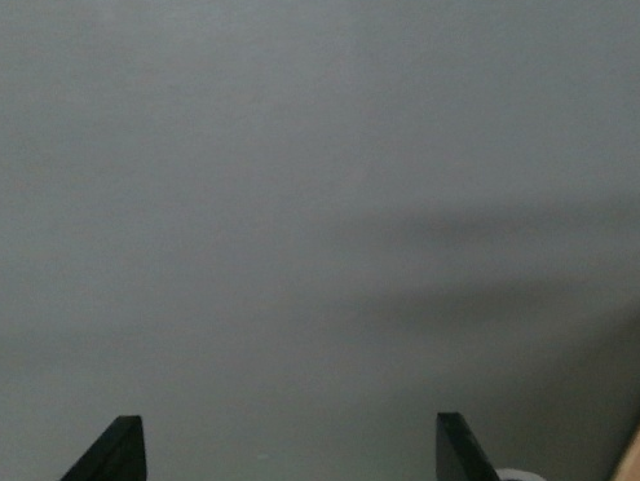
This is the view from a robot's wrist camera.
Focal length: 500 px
camera depth of the spot at 279,246	0.492 m
the spot at 14,62 distance to camera	0.456 m
the spot at 52,287 z distance from camera	0.517 m
straight-line distance the spot at 303,163 to the spot at 585,3	0.272 m
the spot at 303,163 observed depth	0.469 m
Euclidean distance the spot at 52,287 to the spot at 40,73	0.210 m
line length the spot at 14,62 to the spot at 260,65	0.223 m
